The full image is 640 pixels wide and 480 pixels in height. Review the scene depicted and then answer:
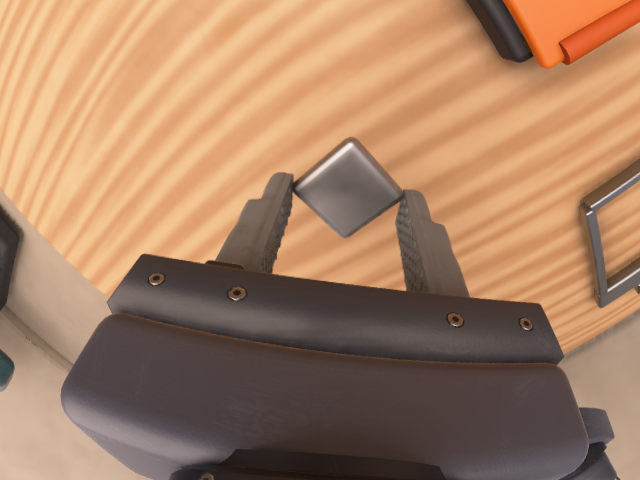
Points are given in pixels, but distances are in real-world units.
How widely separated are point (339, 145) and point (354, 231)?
0.044 metres

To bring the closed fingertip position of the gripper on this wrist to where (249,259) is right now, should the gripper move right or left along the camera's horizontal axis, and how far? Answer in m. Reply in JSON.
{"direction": "left", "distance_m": 0.035}

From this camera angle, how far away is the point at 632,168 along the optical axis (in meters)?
0.190

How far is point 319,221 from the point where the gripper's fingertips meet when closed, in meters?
0.100

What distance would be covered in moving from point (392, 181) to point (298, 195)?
0.145ft

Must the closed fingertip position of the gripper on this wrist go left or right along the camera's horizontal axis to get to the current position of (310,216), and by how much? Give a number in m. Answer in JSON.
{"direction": "left", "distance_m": 0.020}

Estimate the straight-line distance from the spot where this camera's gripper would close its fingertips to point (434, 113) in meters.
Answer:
0.099

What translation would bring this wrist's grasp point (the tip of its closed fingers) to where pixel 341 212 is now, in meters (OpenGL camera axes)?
(-0.003, -0.007, 0.004)

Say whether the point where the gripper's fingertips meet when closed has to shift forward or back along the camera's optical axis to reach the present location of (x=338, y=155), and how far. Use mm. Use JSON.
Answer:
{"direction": "back", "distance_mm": 20}

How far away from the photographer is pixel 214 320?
6.5cm

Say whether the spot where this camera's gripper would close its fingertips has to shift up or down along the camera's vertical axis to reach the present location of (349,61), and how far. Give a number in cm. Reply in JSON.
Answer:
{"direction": "up", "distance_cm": 9.3}

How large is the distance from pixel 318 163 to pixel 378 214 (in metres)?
0.038

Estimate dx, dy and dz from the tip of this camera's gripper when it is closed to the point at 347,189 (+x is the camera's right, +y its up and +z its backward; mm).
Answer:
(0, 3, 12)

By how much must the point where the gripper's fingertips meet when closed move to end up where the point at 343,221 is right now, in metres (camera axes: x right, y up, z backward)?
(-0.002, -0.012, 0.001)

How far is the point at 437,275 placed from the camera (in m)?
0.103

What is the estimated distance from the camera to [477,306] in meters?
0.075

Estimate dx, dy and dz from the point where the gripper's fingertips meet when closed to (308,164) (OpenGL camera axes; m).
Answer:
(-0.021, 0.034, -0.072)

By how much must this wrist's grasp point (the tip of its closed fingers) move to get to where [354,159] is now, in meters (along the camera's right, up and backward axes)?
(0.002, 0.015, 0.020)

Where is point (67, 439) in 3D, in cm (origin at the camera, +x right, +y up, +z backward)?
(-213.6, -168.8, -187.5)

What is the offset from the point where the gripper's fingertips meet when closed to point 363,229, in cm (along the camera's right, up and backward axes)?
(2.1, -1.2, -9.9)
